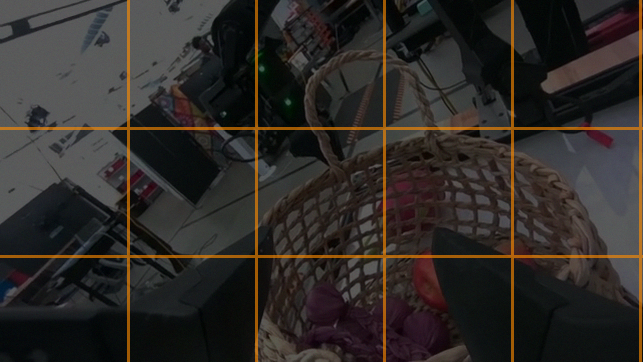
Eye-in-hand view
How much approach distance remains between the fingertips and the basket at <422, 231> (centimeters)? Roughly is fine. The basket at <422, 231> is 30 cm ahead.
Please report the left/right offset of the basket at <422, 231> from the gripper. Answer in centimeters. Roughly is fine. 12 cm to the right, more or less.
